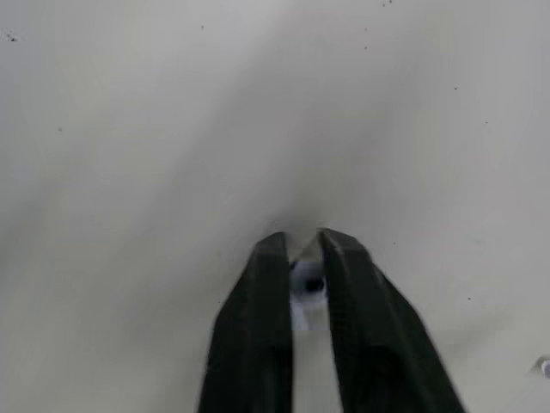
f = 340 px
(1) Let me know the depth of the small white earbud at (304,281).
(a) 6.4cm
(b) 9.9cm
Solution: (b)
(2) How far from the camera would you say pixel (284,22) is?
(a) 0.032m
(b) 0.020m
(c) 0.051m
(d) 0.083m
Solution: (d)
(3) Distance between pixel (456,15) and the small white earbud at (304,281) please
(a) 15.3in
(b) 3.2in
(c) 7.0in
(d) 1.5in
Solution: (b)
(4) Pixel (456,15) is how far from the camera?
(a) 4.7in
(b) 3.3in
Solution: (b)
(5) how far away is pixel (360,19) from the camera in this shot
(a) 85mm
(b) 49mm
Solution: (a)
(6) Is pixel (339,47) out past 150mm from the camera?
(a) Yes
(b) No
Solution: (b)
